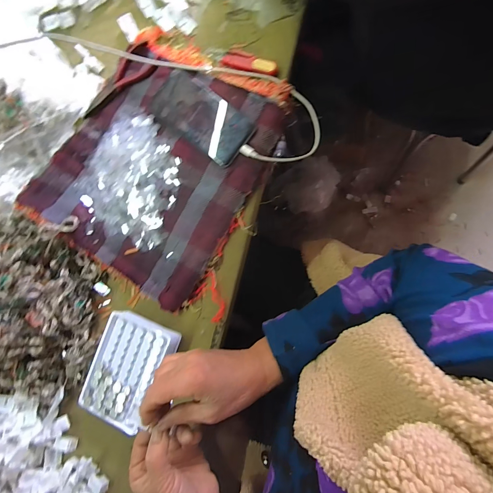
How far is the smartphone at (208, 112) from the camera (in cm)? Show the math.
Edges: (161, 86), (243, 145)
Actual size parallel to the image plane ~ 14.3 cm
Size in the image = sqrt((243 - 161)**2 + (145 - 86)**2) = 101 px
Focal length ~ 300 px
Distance = focal length * actual size / size in the image = 300 * 14.3 / 101 = 42.5 cm
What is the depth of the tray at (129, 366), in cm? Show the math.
Edges: (149, 320), (103, 421)
Actual size parallel to the image plane ~ 14.7 cm
Size in the image = sqrt((149 - 103)**2 + (421 - 320)**2) = 111 px
Distance = focal length * actual size / size in the image = 300 * 14.7 / 111 = 39.7 cm
